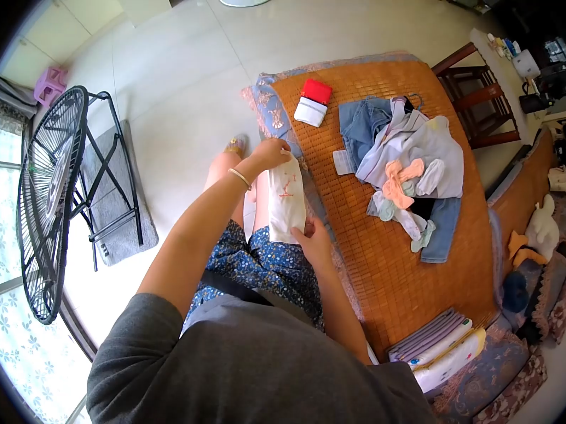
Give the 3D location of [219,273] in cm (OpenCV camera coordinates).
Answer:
(-15.1, 14.4, 48.2)

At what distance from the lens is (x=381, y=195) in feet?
2.061

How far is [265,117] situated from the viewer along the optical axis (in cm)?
65.8

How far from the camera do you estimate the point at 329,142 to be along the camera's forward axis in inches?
24.90

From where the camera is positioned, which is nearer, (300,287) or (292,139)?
(300,287)

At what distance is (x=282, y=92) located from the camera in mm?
625

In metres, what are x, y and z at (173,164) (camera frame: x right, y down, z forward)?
(-0.627, -0.268, 1.108)

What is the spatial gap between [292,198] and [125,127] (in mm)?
1163

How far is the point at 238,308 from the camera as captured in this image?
0.347m

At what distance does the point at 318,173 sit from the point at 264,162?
252 millimetres

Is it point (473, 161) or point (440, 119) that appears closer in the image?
point (440, 119)

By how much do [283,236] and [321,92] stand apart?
1.489 feet

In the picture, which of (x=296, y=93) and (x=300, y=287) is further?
(x=296, y=93)

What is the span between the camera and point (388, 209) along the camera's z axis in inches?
23.67

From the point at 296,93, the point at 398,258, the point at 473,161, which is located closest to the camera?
the point at 296,93

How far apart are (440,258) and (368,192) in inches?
17.16

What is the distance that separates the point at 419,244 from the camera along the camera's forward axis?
0.689 metres

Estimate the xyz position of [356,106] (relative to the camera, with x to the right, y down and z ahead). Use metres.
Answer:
(0.224, -0.329, 0.592)

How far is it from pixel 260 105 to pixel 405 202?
54.6cm

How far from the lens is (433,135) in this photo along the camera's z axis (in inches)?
22.62

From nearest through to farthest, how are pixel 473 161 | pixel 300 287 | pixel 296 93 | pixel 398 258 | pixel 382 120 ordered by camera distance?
1. pixel 300 287
2. pixel 382 120
3. pixel 296 93
4. pixel 398 258
5. pixel 473 161

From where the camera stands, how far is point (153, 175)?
1049 millimetres

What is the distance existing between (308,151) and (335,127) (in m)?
0.120
